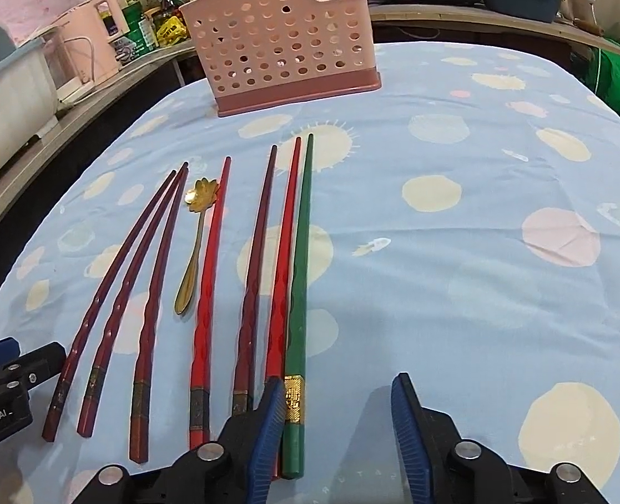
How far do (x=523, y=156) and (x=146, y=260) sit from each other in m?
0.269

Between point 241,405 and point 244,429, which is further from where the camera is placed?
point 241,405

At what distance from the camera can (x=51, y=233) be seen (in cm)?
30.8

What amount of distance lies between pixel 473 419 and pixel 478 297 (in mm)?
57

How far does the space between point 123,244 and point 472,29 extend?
2.695ft

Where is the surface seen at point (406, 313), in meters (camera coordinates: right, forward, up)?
(0.042, 0.143, -0.026)

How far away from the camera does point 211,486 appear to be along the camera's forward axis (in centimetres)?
6.3

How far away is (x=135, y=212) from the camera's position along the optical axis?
0.268m

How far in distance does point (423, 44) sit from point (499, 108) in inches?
11.28

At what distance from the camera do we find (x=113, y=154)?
406mm

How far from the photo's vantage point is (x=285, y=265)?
0.588 ft

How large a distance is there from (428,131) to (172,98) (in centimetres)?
46.8

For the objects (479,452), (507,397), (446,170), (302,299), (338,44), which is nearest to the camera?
(479,452)

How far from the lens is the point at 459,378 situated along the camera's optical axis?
0.117 m

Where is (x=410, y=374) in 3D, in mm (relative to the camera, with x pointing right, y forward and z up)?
(39, 124, -47)

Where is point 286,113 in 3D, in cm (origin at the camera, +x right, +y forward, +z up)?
(-2.5, 32.6, 13.9)

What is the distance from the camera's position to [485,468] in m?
0.059

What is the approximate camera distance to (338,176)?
22.5 centimetres

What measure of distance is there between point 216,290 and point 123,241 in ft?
0.388

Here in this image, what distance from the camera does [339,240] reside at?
0.602 ft

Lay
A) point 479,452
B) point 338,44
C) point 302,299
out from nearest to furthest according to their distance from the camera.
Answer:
point 479,452 → point 302,299 → point 338,44

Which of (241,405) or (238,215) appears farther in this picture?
(238,215)

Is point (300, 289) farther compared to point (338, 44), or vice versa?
point (338, 44)
